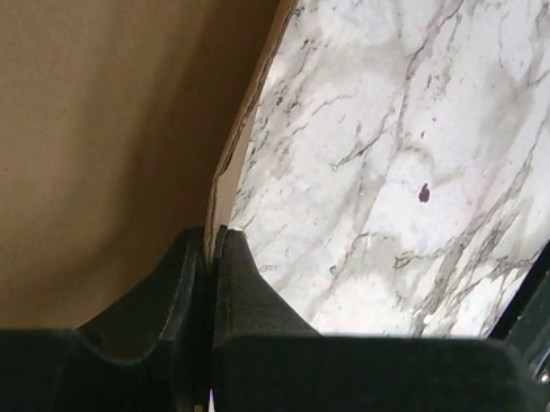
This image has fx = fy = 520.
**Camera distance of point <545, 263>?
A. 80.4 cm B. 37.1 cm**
B. 37.1 cm

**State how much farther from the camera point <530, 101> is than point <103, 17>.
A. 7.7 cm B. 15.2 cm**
B. 15.2 cm

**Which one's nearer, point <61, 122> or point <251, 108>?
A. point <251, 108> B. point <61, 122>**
B. point <61, 122>

